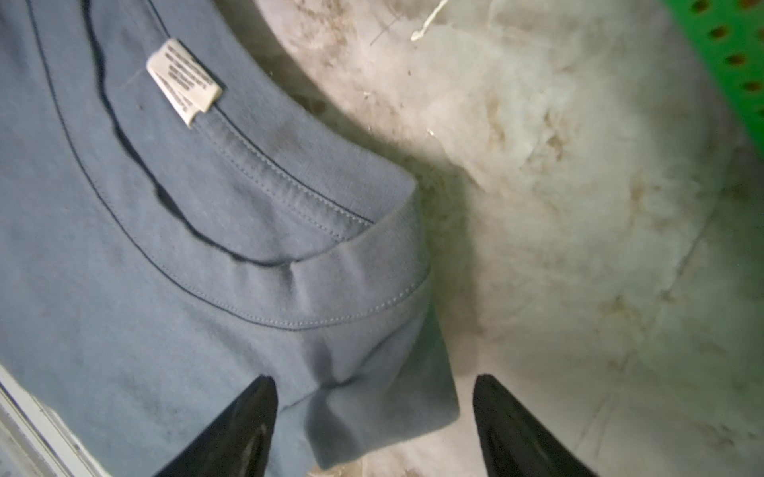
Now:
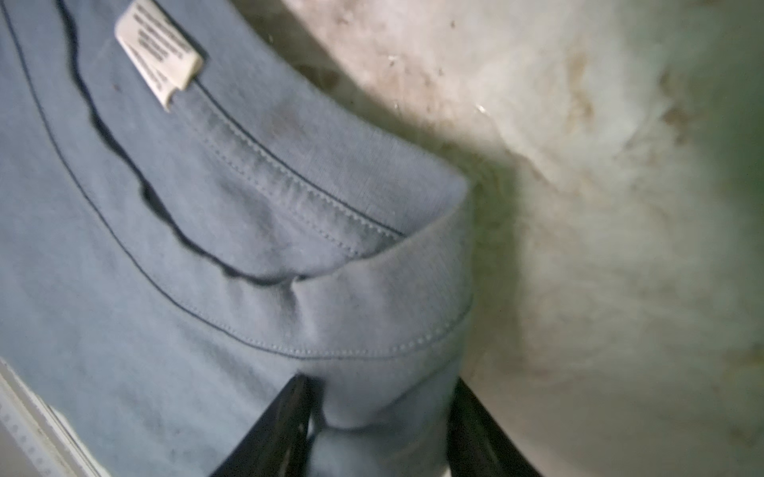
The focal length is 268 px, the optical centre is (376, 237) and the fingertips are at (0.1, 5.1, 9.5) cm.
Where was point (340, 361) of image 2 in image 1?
[327, 328]
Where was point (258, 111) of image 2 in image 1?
[266, 130]
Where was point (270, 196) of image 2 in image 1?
[273, 196]
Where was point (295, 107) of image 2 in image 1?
[294, 128]
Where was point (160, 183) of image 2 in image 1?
[172, 185]
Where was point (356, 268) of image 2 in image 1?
[342, 248]
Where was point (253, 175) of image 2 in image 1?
[260, 179]
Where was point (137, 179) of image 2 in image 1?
[151, 182]
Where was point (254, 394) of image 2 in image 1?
[253, 365]
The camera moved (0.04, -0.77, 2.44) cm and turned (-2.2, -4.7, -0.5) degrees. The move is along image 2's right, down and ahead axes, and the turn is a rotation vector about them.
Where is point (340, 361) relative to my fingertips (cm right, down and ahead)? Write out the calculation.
Match in image 1: (327, 328)
Lens distortion: small
Without the rotation = (327, 328) rotated by (2.2, 4.7, 0.5) degrees = (349, 315)
Parallax in y = 315 - 361 = -46 px
Pixels from centre = 315 - 237 = 78 px
Depth = (focal length × move down - pixels from centre × move ahead) / parallax = (268 × (-0.77) - 78 × 2.44) / (-46) = (-206.36 - 190.32) / (-46) = -396.68 / (-46) = 8.6 cm
Right of the camera ≈ -1.2 cm
Down from the camera ≈ 3.7 cm
Offset = (right, down, depth) - fingertips = (-1.2, 3.7, 8.6) - (0.1, 5.1, 9.5) = (-1.3, -1.4, -0.9) cm
Would the fingertips close on that exact spot? maybe
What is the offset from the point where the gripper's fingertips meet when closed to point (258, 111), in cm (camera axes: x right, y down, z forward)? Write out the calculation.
Match in image 1: (266, 130)
Lens distortion: small
Without the rotation = (266, 130) rotated by (2.2, 4.7, 0.5) degrees = (290, 120)
Parallax in x = 290 - 258 = 32 px
Pixels from centre = 290 - 376 = -86 px
Depth = (focal length × move right - pixels from centre × move ahead) / parallax = (268 × 0.04 - (-86) × 2.44) / 32 = (10.72 - (-209.84)) / 32 = 220.56 / 32 = 6.9 cm
Right of the camera ≈ -3.0 cm
Down from the camera ≈ -3.0 cm
Offset = (right, down, depth) - fingertips = (-3.0, -3.0, 6.9) - (0.1, 5.1, 9.5) = (-3.1, -8.1, -2.6) cm
Would the fingertips close on that exact spot? no
